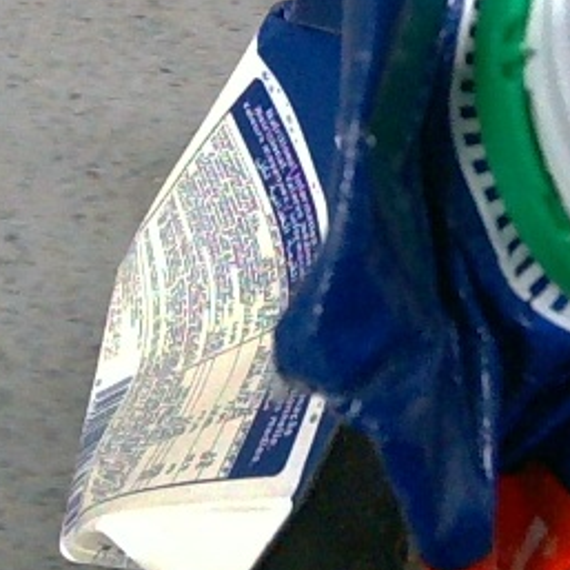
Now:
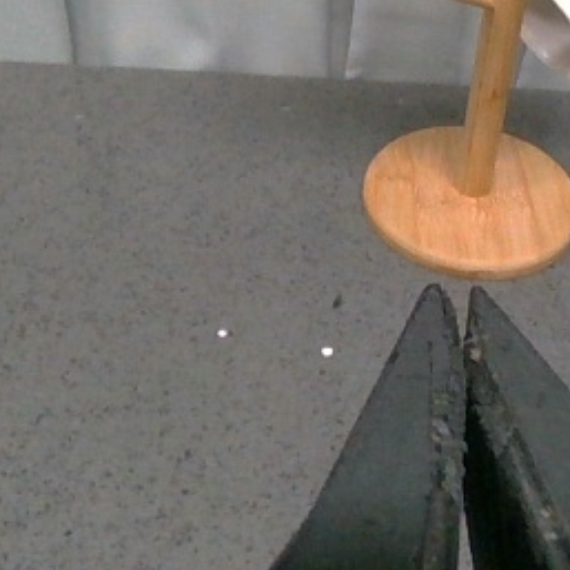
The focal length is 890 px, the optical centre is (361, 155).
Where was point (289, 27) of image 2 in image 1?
out of view
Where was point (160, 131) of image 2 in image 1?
out of view
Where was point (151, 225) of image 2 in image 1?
out of view
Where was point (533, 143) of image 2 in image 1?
out of view
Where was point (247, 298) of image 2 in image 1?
out of view
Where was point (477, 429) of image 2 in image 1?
on the gripper
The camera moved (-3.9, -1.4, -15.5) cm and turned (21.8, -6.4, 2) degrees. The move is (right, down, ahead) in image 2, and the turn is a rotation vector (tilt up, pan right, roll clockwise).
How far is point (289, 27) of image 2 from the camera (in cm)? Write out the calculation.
Same point in image 1: out of view, so can't triangulate
Estimated depth ≈ 62.5 cm
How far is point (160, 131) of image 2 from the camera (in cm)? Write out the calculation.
Same point in image 1: out of view, so can't triangulate
Estimated depth ≈ 58.1 cm
